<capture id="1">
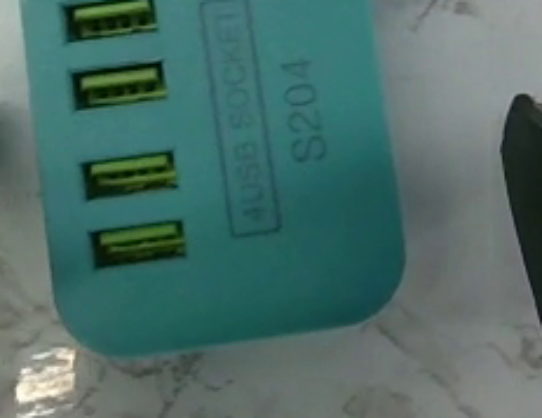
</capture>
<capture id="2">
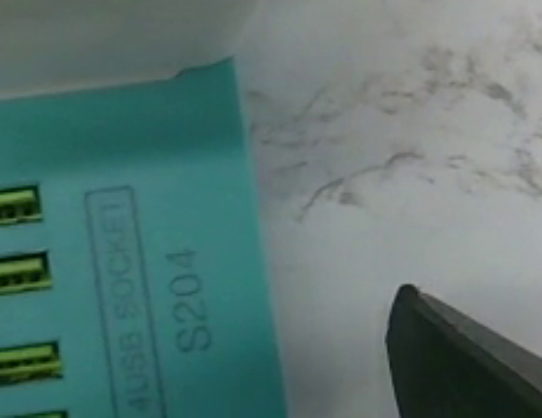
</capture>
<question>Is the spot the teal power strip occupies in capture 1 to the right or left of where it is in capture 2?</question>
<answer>right</answer>
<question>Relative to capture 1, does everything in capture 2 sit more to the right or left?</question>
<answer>left</answer>
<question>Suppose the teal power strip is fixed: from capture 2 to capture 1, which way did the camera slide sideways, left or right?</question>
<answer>left</answer>
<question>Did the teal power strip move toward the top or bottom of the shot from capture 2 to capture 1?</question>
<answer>top</answer>
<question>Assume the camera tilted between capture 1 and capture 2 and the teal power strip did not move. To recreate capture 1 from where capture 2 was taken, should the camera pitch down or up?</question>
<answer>down</answer>
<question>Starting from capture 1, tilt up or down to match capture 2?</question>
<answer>up</answer>
